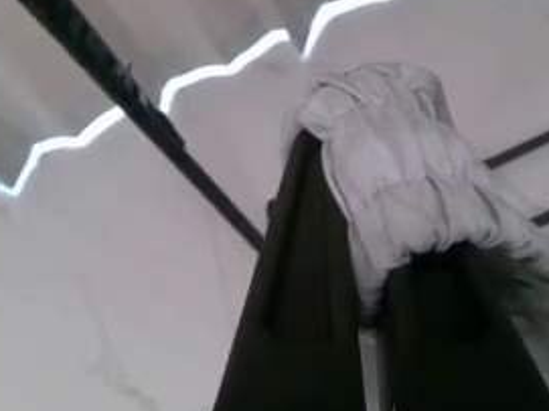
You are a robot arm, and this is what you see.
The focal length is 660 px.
Operator: How far back from the lens is pixel (244,39), in feet? A rough figure will do.
Robot: 5 feet
Operator: Distance of pixel (27,118) from the lens, in feet? A rough figure will do.
Robot: 5 feet
Operator: How far away from the viewer does pixel (450,69) sit, in feet? A rough figure will do.
Robot: 4 feet
Operator: I need to know if pixel (69,399) is closer than 9.6 feet to the camera. Write 1 for yes and 0 for no.
Robot: 1
Operator: Kindly provide the distance between pixel (27,118) and pixel (450,69). Measure in feet. A rough figure will do.
Robot: 3 feet
Operator: Say how far pixel (244,39) is from pixel (238,286). Measure in feet. A rough figure will do.
Robot: 2 feet
